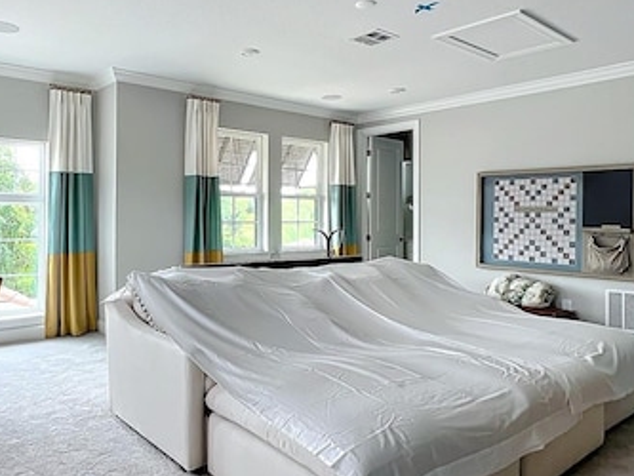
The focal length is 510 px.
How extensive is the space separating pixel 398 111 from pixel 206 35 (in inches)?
143

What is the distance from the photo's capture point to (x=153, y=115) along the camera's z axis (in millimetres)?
5115

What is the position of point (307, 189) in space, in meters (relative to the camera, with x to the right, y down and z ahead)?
(-0.20, -0.68, 7.06)

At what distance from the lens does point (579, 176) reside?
18.2 feet

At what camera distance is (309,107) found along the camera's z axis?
677cm

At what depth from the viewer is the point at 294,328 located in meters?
2.74

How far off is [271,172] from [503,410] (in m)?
4.73

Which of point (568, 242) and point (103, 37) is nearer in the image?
point (103, 37)

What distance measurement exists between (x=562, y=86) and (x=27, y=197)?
5.54 metres

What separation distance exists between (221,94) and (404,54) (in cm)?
220

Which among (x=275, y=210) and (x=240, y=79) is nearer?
(x=240, y=79)

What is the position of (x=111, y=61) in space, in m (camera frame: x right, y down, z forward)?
(-1.97, -1.68, 4.46)

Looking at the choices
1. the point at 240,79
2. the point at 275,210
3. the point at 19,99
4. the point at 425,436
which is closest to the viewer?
the point at 425,436

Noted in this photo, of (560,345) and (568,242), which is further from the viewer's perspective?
(568,242)

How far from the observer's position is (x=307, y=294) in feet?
10.0

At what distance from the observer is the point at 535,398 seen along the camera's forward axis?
2.37m

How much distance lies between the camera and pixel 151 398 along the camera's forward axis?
8.54ft

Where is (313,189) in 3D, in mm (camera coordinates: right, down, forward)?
(-124, -682, 7135)

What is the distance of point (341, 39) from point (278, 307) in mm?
2460

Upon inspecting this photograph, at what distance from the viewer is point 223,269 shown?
301cm

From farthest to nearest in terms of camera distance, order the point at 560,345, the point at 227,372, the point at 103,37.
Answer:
the point at 103,37 > the point at 560,345 > the point at 227,372

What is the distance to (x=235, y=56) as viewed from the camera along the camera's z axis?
4.52 metres

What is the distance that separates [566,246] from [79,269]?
492cm
